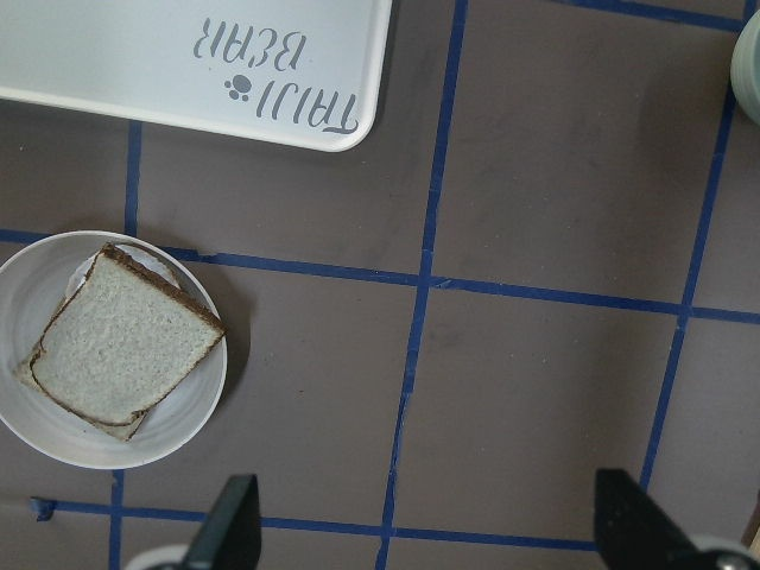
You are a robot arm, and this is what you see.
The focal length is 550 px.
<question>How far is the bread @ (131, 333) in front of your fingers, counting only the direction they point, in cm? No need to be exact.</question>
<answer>26</answer>
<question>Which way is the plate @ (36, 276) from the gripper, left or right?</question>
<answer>left</answer>
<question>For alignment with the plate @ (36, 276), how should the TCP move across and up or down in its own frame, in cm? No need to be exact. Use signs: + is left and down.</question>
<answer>(+29, -3)</answer>
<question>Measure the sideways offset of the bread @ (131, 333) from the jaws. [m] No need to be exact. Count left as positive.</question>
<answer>+0.21</answer>
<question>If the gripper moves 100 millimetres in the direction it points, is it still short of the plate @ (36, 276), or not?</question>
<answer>Yes.</answer>
